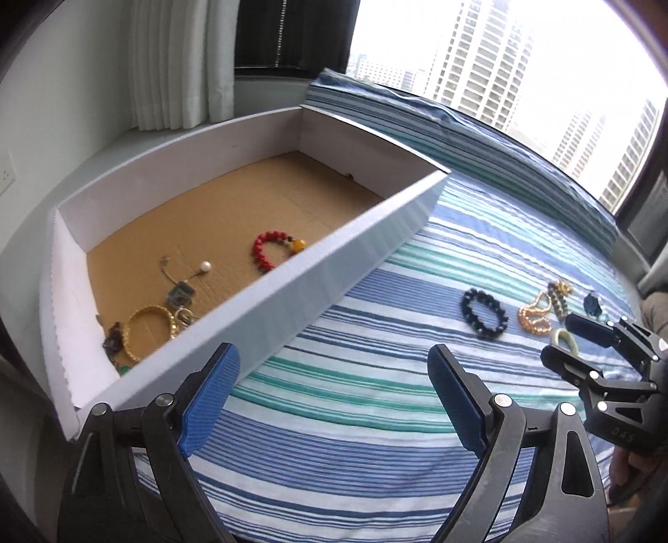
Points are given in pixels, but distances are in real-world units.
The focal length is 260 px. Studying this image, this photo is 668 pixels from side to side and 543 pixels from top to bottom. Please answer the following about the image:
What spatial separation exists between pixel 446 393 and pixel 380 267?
0.799 feet

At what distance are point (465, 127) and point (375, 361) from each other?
2.060 ft

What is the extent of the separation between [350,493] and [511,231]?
1.819 feet

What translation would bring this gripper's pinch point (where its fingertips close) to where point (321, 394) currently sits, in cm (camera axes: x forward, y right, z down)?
(8.6, -0.9, 7.1)

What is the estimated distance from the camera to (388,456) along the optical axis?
185 millimetres

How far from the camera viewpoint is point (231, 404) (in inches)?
7.71

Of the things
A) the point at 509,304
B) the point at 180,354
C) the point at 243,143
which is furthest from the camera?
the point at 243,143

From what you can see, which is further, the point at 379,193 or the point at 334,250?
the point at 379,193

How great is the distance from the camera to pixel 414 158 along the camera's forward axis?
33.8cm

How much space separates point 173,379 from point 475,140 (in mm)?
750

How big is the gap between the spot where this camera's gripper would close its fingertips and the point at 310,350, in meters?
0.120

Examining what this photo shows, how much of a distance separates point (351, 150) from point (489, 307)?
336mm

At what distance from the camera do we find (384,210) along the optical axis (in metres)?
0.232

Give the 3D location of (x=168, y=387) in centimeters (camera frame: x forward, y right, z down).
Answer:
(12.3, -10.0, 6.8)

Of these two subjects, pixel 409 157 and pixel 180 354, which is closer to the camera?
pixel 180 354

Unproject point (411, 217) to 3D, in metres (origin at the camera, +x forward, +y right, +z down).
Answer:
(0.303, 0.099, -0.073)

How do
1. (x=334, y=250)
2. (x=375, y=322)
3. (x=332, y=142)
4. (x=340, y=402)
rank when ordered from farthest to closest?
(x=332, y=142), (x=375, y=322), (x=340, y=402), (x=334, y=250)

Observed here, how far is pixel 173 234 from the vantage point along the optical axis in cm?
30.2

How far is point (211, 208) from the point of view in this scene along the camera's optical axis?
0.343m

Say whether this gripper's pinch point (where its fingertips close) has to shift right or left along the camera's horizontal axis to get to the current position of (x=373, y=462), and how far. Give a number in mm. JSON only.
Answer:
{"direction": "right", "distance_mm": 37}

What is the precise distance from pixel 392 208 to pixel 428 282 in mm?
131

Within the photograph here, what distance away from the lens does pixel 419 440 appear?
0.645 ft

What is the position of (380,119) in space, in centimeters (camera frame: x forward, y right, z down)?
(55.6, 12.3, -39.7)

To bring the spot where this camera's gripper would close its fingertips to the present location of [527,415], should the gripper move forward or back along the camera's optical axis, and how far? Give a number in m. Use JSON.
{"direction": "back", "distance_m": 0.073}

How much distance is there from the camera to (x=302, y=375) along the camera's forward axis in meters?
0.225

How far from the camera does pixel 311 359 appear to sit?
23.6 cm

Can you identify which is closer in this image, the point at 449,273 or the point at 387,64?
the point at 449,273
